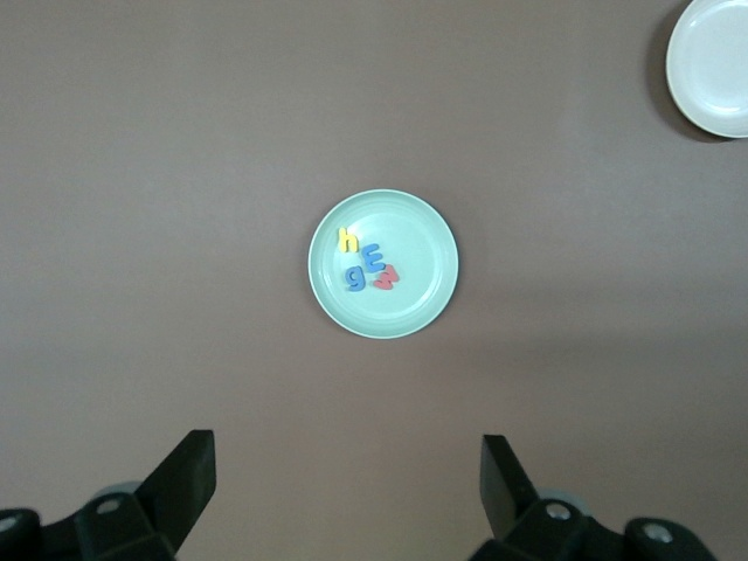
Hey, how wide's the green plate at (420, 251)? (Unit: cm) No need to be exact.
20
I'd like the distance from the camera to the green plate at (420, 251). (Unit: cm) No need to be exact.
62
